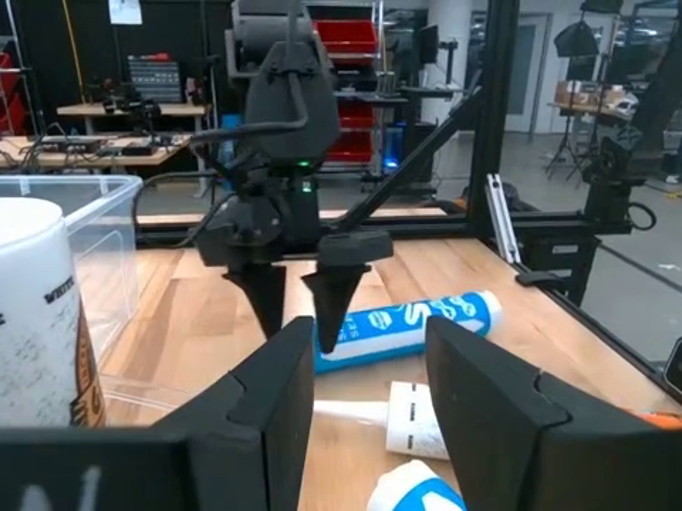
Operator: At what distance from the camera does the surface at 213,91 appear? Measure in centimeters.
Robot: 418.8 centimeters
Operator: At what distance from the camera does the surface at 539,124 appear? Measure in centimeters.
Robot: 495.1 centimeters
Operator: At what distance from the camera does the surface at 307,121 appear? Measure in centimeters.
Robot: 29.8 centimeters
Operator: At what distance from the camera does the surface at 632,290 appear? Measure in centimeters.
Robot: 249.2 centimeters
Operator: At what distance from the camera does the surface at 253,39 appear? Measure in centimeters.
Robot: 34.5 centimeters
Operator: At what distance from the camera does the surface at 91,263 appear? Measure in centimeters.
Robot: 40.7 centimeters
